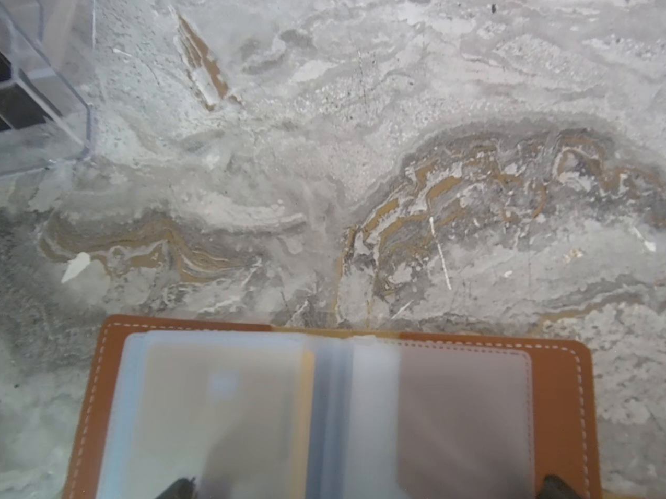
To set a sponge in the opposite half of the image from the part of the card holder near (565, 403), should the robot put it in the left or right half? Left.
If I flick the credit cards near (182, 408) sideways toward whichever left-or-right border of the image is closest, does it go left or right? Left.
